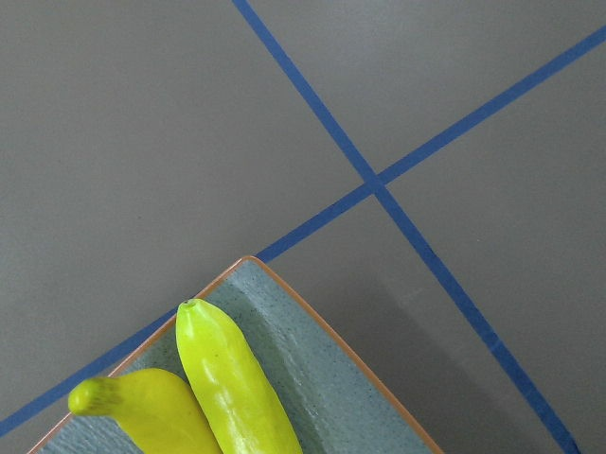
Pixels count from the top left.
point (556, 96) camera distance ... 0.33 m
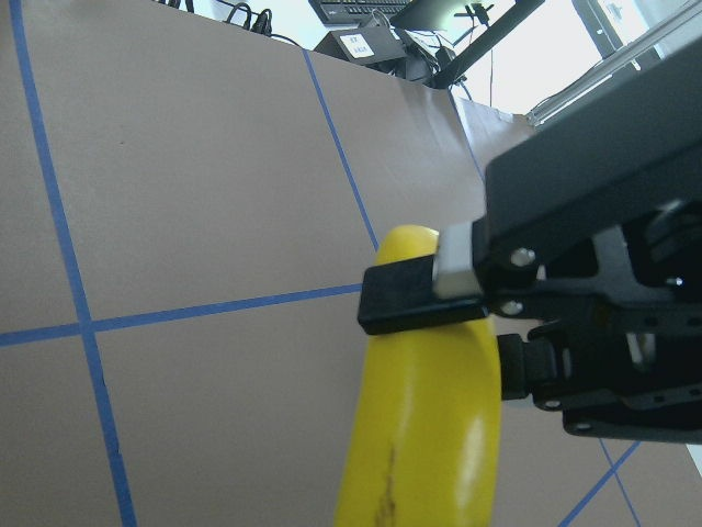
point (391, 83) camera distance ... 0.94 m
